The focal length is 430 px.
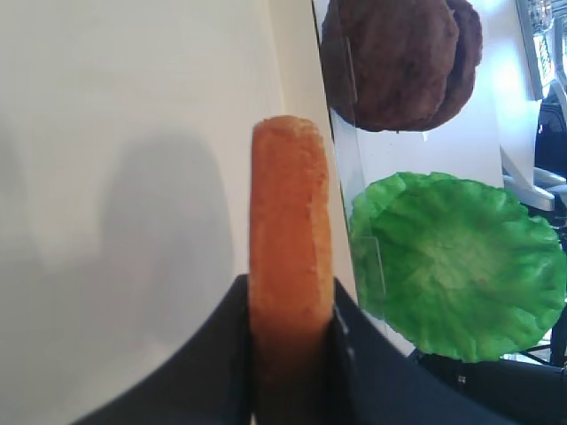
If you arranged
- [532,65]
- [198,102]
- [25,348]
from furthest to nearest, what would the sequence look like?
[532,65]
[198,102]
[25,348]

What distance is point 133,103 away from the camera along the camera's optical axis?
18.5 centimetres

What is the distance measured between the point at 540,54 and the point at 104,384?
1014 mm

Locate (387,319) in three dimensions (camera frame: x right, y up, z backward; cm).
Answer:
(7.2, -8.8, -30.3)

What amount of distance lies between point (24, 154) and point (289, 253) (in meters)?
0.12

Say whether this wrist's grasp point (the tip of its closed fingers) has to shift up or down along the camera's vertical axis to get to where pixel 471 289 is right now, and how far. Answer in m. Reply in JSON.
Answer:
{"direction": "down", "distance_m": 0.033}

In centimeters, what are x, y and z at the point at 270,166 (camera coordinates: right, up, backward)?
(-0.3, 0.6, -9.5)

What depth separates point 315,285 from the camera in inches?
3.38

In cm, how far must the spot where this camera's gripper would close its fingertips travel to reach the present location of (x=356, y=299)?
15.9

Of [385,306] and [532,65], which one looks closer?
[385,306]

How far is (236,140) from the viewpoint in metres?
0.23

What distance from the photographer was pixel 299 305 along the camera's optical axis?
8.5 centimetres

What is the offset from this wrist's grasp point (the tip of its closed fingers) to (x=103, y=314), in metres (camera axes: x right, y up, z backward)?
(-0.072, -0.020, -0.050)

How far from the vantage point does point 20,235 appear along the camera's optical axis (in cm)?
15.1

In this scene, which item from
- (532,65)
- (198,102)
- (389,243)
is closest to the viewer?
(198,102)

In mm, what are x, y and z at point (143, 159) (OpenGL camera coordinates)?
(-61, 14, -187)

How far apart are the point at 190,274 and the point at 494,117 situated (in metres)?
0.54

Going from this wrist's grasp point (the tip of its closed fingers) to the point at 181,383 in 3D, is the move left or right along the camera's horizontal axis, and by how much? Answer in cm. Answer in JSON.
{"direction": "left", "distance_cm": 1.7}

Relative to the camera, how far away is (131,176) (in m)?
0.18

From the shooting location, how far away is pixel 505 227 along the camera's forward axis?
254mm

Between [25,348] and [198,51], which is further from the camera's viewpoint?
[198,51]

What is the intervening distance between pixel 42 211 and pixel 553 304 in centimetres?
26.3

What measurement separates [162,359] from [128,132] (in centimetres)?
9.9

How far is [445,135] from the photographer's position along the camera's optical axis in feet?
1.52

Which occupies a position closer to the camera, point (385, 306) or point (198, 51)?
point (198, 51)

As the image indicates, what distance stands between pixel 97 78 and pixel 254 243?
0.12 meters

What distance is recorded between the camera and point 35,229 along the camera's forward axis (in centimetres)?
15.4
